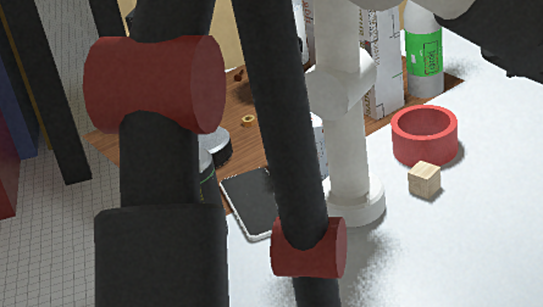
The phone near (x=251, y=201) is at a depth of 1017 millimeters.
Of the pair the bottle near (x=422, y=51) and the block near (x=424, y=179), the one farther out is the bottle.
Comparing how far the spot at (x=466, y=72) and the spot at (x=453, y=251) are from the camera, the farther is the spot at (x=466, y=72).
How much farther the spot at (x=378, y=46) is than the spot at (x=360, y=180) from the camera: 161 millimeters.
From the viewpoint of this photo, the spot at (x=234, y=182) is 1061 millimeters away.
